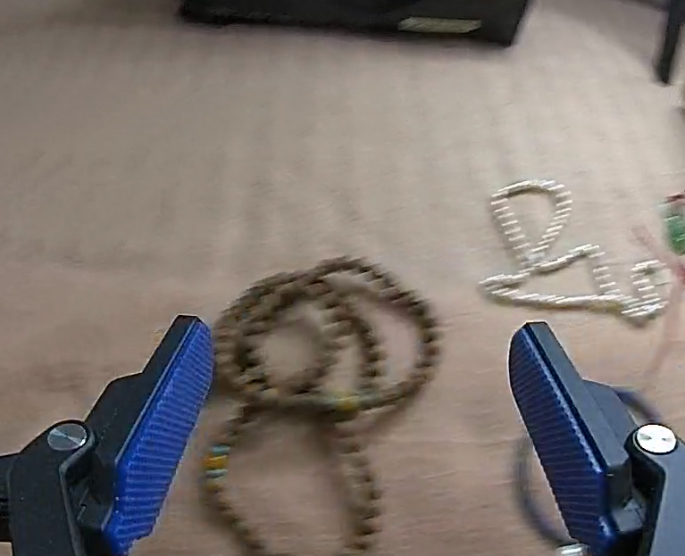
> How far away from the viewer does the tan bed cover seen at <104, 178> sit?
[a] 13.6cm
[b] 25.6cm
b
> How much farther than pixel <9, 552> is pixel <369, 108> from the camera?
[a] 12.1cm
[b] 8.6cm
[c] 24.0cm
[d] 17.0cm
a
> If I'm looking through this camera, how far away is pixel <25, 353>?
[a] 20.7cm
[b] 192.0cm
[c] 43.5cm
[d] 91.4cm
a
> What's the z-distance of pixel <589, 232> from the camera?
[a] 11.5cm
[b] 5.3cm
[c] 25.1cm
[d] 2.4cm
c
